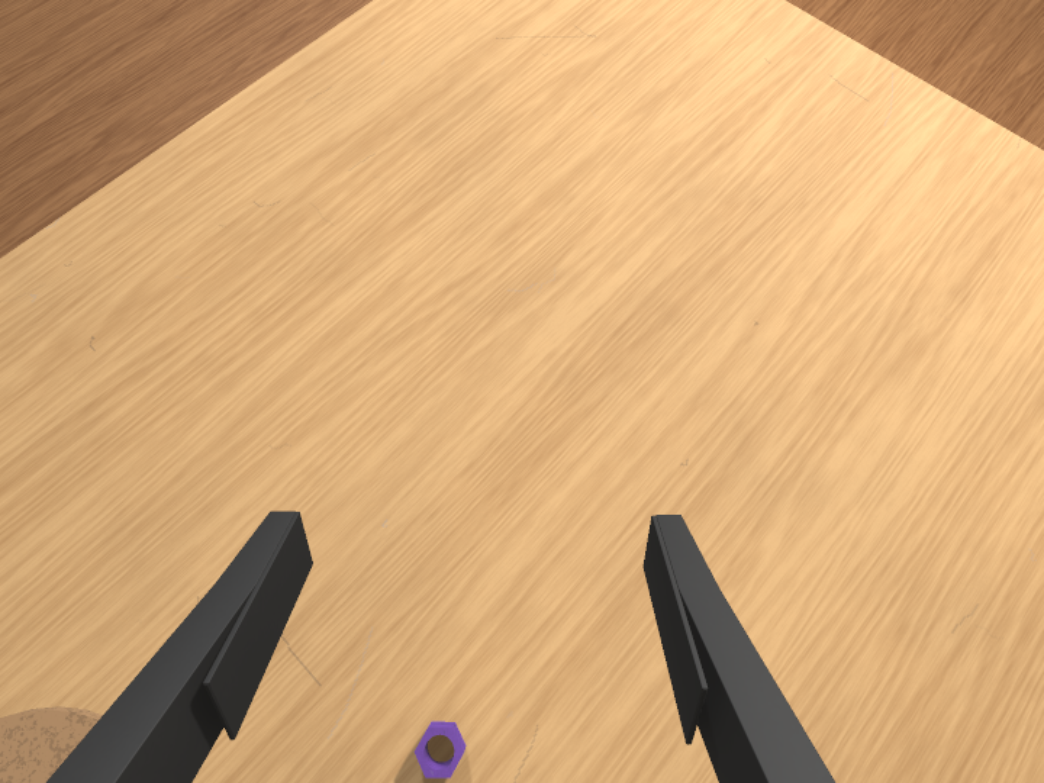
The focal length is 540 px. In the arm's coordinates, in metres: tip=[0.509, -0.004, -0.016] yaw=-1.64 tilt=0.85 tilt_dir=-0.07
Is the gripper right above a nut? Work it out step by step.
Nut: at (429, 761)
Where the gripper would land if it went straight down: (494, 553)
Gap right in the picture ≈ -0.018 m
Gap up in the picture ≈ -0.059 m
Picture right, in the arm's axes = (cos(yaw), sin(yaw)) = (cos(-1.64), sin(-1.64)) = (-0.069, -0.998)
Picture up, in the arm's axes = (-sin(yaw), cos(yaw)) = (0.998, -0.069)
Move = gap right × picture right + gap up × picture up = -0.018 × (-0.069, -0.998) + (-0.059) × (0.998, -0.069) = (-0.058, 0.022) m
Goal = tip + move = (0.509, -0.004) + (-0.058, 0.022) = (0.451, 0.018) m
Distance to move = √((-0.058)² + 0.022²) = 0.062 m
Lined up (within 0.02 m)? 0.062 ≥ 0.02, so no
